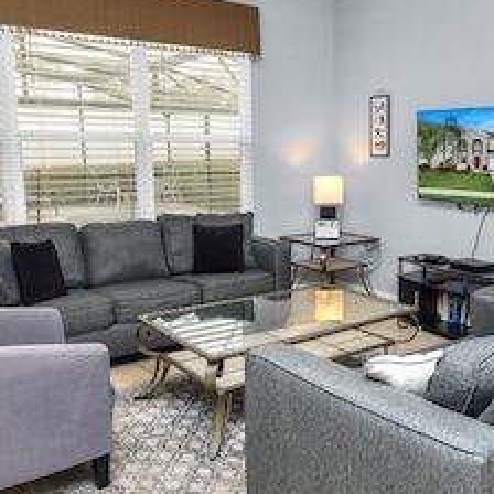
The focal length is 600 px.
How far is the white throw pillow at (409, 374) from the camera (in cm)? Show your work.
Edge pixels: (363, 364), (442, 356)
True size ≈ 23.9 cm
Apparent size = √((442 − 363)² + (364 − 356)²) = 79 px
Distance from the camera = focal length × true size ÷ apparent size = 600 × 23.9 ÷ 79 = 181.5 cm
